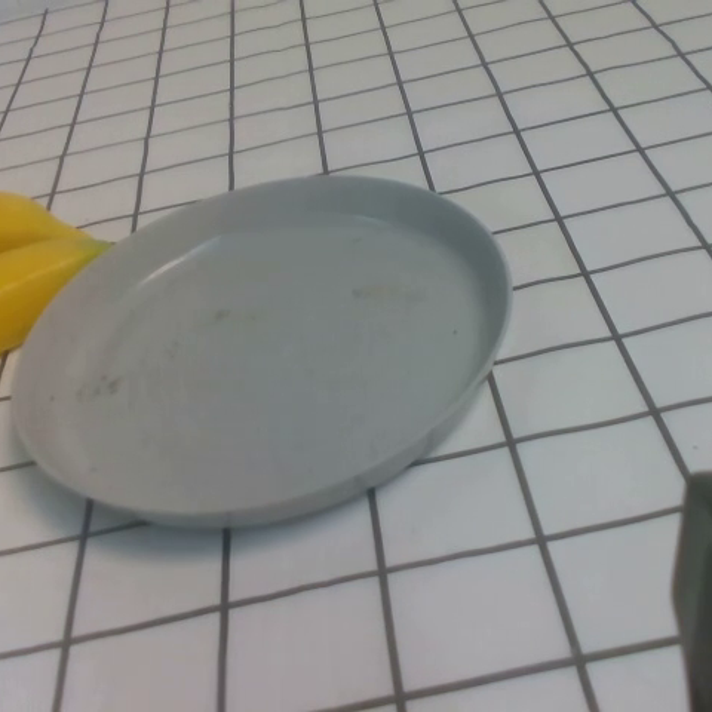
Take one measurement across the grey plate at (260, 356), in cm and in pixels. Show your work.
Physical span ~ 18.8 cm
Edges: (17, 432), (508, 277)
Span in the image = sqrt((508 - 17)**2 + (432 - 277)**2) = 515 px
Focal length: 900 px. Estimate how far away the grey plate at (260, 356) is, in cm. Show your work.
Depth = focal length * physical span / span in the image = 900 * 18.8 / 515 = 32.9 cm
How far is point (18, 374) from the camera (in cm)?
34.7
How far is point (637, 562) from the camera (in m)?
0.26
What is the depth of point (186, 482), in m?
0.31
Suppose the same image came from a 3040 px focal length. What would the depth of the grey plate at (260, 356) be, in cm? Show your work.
Depth = focal length * physical span / span in the image = 3040 * 18.8 / 515 = 111.0 cm
